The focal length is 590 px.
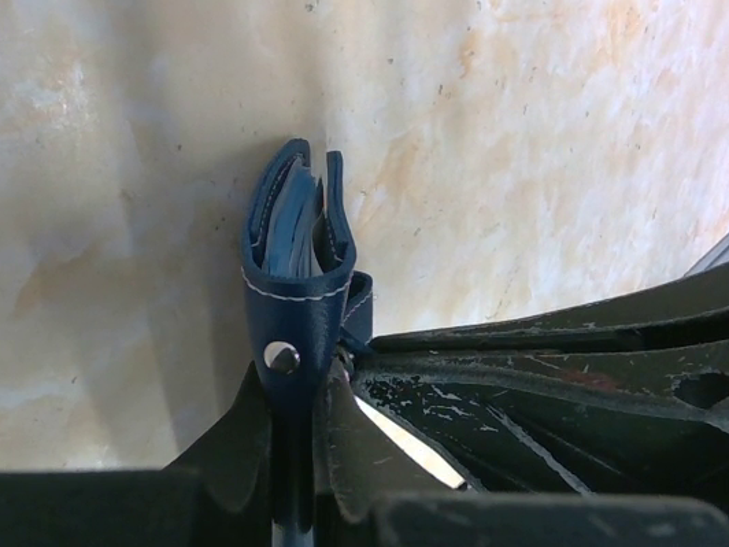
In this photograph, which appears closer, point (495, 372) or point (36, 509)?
point (36, 509)

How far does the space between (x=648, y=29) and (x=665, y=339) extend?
0.826ft

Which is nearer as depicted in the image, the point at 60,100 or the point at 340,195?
the point at 60,100

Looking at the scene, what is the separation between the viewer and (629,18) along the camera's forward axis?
30.1cm

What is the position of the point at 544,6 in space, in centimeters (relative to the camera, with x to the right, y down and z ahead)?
(6.8, -10.3, 24.0)

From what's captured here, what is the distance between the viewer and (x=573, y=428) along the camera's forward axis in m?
0.14

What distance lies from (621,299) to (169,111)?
11.0cm

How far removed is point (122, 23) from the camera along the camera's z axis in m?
0.12

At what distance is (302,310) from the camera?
10.0cm

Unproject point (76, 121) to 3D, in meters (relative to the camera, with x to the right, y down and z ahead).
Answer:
(-0.058, -0.031, 0.115)

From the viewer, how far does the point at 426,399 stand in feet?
0.49

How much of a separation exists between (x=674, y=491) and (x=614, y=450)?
0.01 m

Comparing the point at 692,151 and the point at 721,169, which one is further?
the point at 721,169

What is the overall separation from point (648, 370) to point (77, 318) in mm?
119

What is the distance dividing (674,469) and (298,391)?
8.3cm

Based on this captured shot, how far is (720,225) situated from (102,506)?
644 millimetres

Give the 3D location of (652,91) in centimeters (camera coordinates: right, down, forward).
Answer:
(15.9, -10.1, 35.2)

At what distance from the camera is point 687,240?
0.51 meters

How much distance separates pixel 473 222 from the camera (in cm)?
24.4

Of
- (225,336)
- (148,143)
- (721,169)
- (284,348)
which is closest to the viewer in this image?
(284,348)

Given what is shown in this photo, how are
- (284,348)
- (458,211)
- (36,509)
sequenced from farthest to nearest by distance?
(458,211)
(284,348)
(36,509)

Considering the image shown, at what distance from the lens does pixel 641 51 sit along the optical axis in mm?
324

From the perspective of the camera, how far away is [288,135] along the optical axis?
0.16 metres
